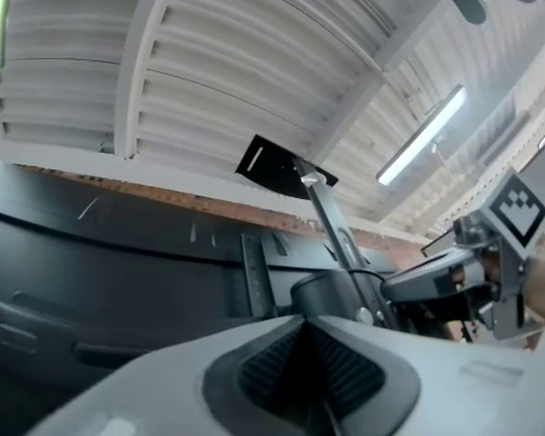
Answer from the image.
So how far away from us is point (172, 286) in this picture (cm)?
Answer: 16.7 cm
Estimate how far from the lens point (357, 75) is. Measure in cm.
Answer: 107.2 cm
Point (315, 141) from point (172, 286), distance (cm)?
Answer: 151.0 cm
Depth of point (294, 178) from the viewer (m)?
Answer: 0.406 m
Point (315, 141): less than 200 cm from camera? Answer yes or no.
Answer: Yes
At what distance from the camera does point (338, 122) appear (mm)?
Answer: 1226 mm
